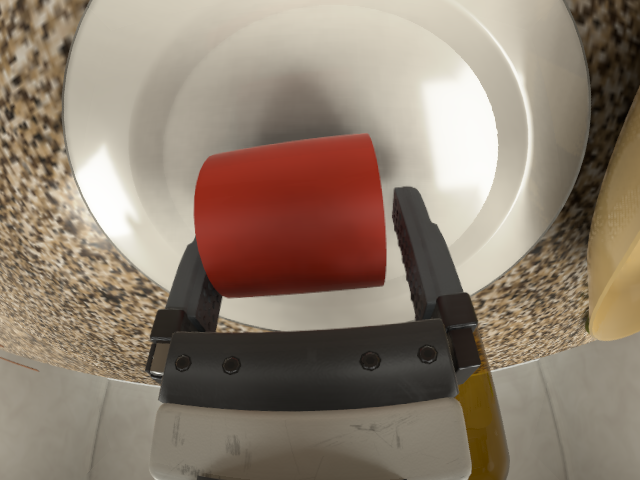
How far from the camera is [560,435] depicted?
252.1cm

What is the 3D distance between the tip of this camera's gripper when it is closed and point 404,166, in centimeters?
4.6

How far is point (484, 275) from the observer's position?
0.180 meters

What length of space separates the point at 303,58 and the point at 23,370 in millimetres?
4360

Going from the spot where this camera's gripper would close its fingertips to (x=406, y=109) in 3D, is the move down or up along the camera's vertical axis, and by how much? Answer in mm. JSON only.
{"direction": "up", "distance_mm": 38}

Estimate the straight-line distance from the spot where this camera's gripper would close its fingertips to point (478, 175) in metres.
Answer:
0.082

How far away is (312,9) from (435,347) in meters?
0.106

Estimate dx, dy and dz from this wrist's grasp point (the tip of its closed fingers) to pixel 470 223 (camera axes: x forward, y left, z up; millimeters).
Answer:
(25, -86, -4)

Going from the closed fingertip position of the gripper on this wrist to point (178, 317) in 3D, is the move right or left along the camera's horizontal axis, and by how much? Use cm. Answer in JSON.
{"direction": "left", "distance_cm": 3.9}

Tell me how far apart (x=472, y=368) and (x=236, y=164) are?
0.285ft

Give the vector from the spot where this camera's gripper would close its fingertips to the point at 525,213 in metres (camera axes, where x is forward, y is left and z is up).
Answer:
(0.012, -0.115, 0.001)

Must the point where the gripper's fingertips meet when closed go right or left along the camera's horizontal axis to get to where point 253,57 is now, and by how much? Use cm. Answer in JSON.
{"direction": "left", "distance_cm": 2.0}

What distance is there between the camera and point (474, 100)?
106mm

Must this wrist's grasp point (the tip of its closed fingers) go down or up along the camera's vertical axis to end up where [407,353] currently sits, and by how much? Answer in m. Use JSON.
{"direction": "down", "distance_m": 0.038}

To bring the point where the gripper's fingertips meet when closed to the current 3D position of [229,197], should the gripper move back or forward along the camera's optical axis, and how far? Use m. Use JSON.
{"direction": "back", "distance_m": 0.048}

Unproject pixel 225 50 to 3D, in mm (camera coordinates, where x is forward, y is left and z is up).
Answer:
(92, 33, 67)

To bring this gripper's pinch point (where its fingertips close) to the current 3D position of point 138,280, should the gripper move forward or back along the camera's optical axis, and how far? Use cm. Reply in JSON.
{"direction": "forward", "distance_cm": 6.9}

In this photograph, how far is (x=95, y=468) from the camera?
106.86 inches

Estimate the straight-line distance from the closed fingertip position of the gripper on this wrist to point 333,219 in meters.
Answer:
0.052

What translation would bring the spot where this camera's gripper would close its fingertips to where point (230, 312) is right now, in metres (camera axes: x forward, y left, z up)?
(0.075, 0.058, -0.063)
